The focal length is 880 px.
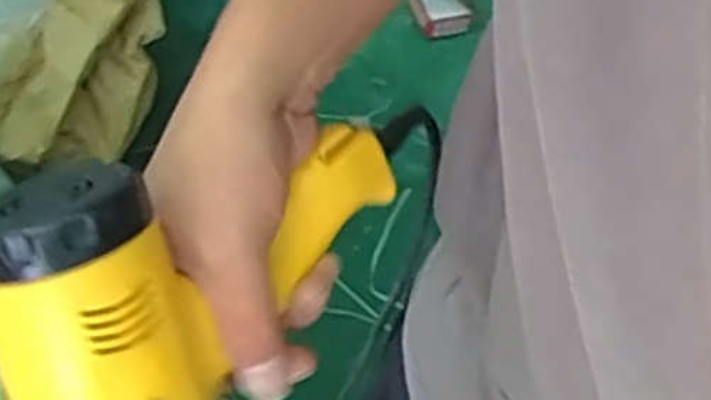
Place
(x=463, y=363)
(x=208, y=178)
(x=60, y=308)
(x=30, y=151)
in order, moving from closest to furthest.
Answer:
(x=60, y=308) → (x=208, y=178) → (x=463, y=363) → (x=30, y=151)

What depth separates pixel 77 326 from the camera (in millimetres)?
297

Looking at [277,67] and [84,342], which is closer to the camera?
[84,342]

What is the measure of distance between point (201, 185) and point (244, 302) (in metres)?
0.049

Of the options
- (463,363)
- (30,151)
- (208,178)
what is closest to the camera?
(208,178)

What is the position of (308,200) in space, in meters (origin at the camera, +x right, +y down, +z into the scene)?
(-0.021, 0.000, 0.395)

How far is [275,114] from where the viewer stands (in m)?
0.357

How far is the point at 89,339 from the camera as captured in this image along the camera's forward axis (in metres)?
0.300

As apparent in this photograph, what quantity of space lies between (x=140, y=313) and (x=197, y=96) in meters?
0.093

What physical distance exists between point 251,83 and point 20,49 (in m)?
1.434

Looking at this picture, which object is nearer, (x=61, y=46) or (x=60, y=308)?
(x=60, y=308)

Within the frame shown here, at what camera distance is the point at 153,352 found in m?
0.313

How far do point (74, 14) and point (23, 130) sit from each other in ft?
0.782

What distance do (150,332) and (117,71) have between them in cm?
137.9

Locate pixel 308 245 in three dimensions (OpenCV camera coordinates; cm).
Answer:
(-2.1, 2.0, 39.5)

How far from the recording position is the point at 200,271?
34.5 cm

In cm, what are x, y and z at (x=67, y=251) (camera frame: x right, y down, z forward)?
(-9.6, 1.7, 28.8)

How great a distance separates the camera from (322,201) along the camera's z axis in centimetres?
40.0

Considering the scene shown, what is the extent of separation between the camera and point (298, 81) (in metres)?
0.368

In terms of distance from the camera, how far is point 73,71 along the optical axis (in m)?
1.605

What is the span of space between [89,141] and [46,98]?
11.8cm

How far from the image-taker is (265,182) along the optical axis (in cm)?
35.1
